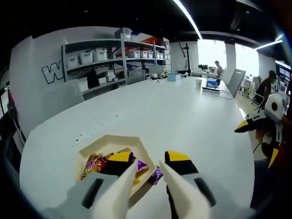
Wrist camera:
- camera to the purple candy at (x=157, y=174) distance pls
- Around 178 mm.
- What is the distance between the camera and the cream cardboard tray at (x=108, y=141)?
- Approximately 275 mm.
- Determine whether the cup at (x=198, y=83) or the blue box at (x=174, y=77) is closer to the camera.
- The cup is nearer.
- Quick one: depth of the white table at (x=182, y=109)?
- 463 mm or so.
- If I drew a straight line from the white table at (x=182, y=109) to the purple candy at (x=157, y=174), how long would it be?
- Roughly 353 mm in a straight line.
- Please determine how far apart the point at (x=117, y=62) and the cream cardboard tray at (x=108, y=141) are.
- Around 2852 mm.
